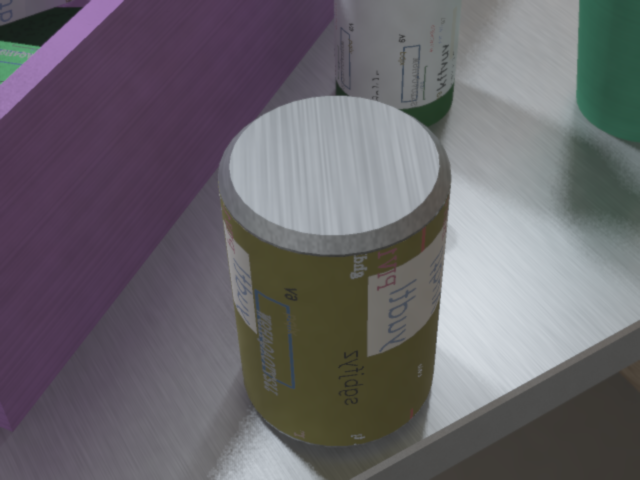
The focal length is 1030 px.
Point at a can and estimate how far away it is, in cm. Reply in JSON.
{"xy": [336, 265], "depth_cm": 30.6}
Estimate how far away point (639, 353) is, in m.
0.435
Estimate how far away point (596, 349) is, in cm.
41.1
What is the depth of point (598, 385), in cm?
126.5
